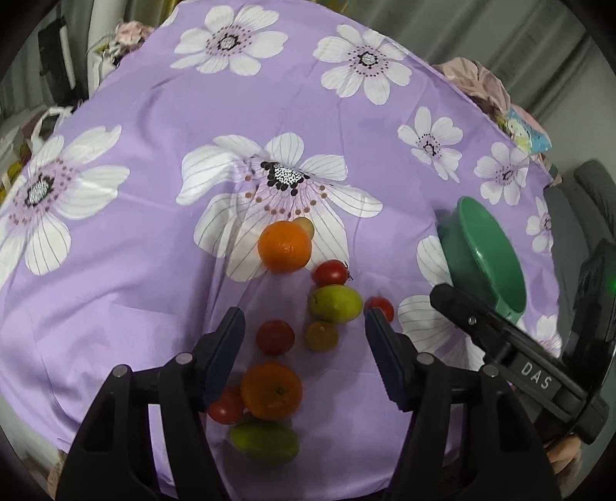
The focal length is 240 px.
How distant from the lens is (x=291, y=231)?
0.628 ft

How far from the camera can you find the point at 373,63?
41.4cm

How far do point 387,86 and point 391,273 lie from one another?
479mm

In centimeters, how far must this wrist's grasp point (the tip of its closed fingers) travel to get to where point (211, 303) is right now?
7.9

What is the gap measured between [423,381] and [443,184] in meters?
0.53

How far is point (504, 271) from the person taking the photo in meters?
0.32

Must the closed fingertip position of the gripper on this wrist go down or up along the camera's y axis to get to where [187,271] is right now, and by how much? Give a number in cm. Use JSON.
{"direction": "up", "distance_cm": 2.1}

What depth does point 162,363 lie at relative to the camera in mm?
114

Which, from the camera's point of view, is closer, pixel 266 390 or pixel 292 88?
pixel 266 390

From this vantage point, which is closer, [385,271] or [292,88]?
[385,271]

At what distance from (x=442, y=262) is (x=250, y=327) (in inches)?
9.39

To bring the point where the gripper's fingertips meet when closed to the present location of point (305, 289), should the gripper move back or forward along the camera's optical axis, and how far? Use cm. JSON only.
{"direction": "forward", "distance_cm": 8.1}

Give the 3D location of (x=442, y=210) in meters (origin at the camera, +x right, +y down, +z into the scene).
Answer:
(0.252, -0.079, 0.389)

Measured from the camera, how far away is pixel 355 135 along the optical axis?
1.320 ft

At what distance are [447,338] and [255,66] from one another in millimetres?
589

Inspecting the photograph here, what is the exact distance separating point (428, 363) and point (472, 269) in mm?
223

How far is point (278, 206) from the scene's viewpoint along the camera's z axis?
237 millimetres

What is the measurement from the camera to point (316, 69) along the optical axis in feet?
1.36

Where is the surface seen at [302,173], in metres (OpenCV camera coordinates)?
(-0.008, -0.084, 0.243)

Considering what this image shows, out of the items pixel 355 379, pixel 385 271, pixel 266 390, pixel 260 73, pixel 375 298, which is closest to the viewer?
pixel 266 390

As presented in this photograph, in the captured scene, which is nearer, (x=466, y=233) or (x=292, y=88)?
(x=466, y=233)

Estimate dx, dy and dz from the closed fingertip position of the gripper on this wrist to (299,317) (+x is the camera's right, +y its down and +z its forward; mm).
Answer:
(-8, 21, 65)

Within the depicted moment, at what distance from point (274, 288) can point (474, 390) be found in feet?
0.56

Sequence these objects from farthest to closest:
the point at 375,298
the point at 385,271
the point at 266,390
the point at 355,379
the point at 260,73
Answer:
1. the point at 260,73
2. the point at 385,271
3. the point at 375,298
4. the point at 355,379
5. the point at 266,390

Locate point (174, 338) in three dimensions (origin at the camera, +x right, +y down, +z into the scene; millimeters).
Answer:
(-83, 53, 121)

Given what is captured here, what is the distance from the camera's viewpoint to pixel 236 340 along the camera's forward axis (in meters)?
0.10

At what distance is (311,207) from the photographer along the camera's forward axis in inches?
9.71
